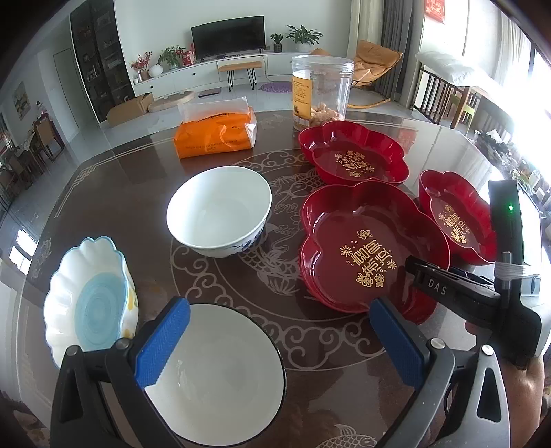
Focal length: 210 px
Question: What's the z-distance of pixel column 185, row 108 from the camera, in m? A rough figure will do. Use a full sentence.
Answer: Pixel column 185, row 108 sits 0.29 meters from the camera.

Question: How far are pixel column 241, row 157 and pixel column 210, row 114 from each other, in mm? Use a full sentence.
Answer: The distance of pixel column 241, row 157 from pixel column 210, row 114 is about 99 millimeters.

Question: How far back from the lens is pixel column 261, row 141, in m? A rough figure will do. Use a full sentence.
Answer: In this image, the depth of pixel column 261, row 141 is roughly 0.37 meters.

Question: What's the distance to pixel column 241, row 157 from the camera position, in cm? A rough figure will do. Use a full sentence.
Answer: Pixel column 241, row 157 appears at a camera distance of 34 centimeters.

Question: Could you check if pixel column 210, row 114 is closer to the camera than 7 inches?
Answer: No

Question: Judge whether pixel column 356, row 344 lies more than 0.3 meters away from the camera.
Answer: No

